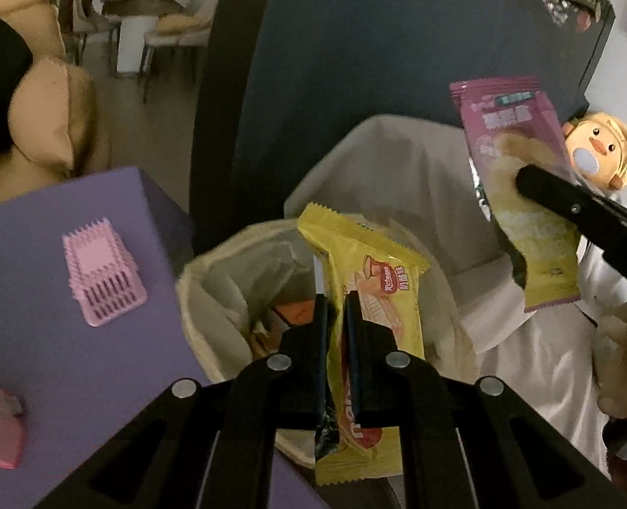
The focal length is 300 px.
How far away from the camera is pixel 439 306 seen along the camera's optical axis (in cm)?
25.3

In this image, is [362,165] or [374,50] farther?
[362,165]

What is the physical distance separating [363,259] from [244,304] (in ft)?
0.52

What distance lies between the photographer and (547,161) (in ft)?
0.39

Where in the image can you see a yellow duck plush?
(598, 148)

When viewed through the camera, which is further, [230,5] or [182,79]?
[182,79]

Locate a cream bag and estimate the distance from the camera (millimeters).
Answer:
(219, 291), 252 millimeters

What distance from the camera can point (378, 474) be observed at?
98mm

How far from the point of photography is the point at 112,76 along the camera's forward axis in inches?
74.03

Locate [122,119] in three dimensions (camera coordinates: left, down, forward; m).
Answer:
(1.207, -0.800, 1.474)

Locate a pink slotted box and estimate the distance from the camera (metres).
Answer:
(100, 281), 0.182 metres

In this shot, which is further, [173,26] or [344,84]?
[173,26]

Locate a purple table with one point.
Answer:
[17,291]

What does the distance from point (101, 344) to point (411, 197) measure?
31.9 centimetres

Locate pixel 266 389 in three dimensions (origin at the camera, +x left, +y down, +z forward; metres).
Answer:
(0.012, 0.034, 0.071)

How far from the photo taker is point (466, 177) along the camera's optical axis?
0.26 meters

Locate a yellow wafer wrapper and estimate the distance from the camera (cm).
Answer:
[371, 291], 13.6 cm

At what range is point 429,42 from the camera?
0.972 feet

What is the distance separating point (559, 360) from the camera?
0.36 meters

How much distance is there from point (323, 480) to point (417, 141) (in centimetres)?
31.4

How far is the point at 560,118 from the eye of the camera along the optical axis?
565mm

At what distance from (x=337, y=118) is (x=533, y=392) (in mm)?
473
